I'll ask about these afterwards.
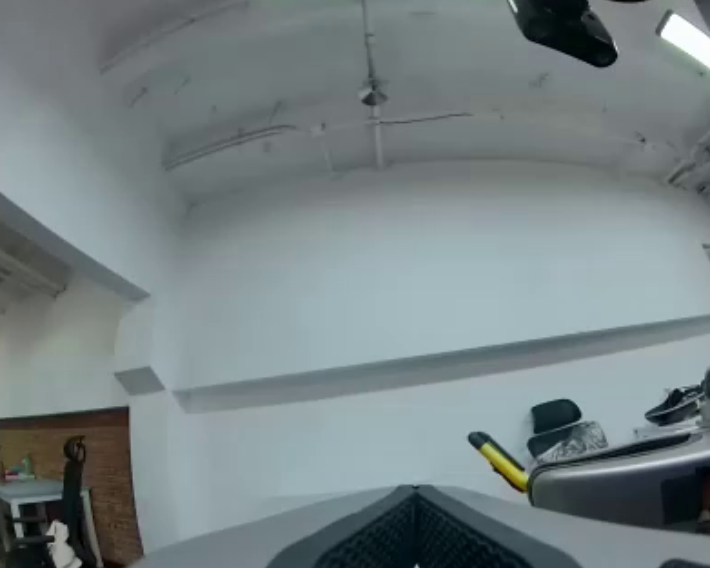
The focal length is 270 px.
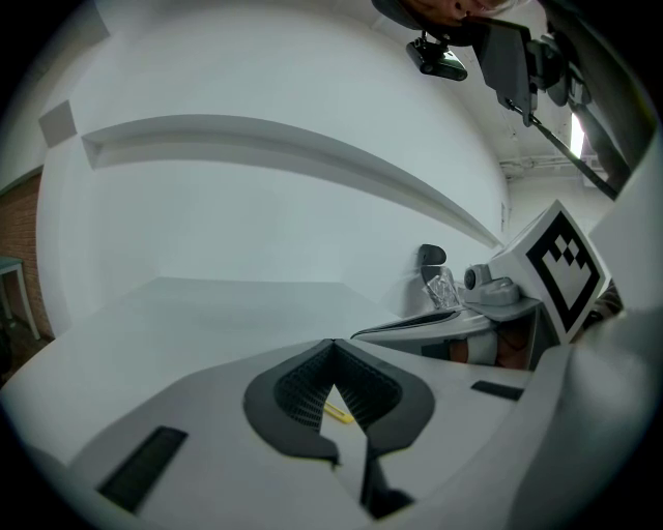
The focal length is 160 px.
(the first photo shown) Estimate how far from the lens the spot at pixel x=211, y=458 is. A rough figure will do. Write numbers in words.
One hundred forty-seven centimetres
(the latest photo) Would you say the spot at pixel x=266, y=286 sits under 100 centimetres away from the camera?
Yes
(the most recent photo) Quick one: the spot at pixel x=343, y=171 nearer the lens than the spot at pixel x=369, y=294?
Yes
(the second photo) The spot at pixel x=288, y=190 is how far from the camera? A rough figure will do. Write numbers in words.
Sixty-nine centimetres
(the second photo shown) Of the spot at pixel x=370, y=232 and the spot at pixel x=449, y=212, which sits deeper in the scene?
The spot at pixel x=449, y=212
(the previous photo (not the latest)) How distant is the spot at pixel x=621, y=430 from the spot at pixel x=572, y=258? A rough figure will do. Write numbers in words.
One hundred twenty-two centimetres
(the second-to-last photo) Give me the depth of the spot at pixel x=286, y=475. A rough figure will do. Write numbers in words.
One hundred thirty-five centimetres
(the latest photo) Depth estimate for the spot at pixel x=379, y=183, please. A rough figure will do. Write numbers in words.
Eighty-seven centimetres
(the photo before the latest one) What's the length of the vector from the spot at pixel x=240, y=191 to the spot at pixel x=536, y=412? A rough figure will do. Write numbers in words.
Two hundred sixty-four centimetres
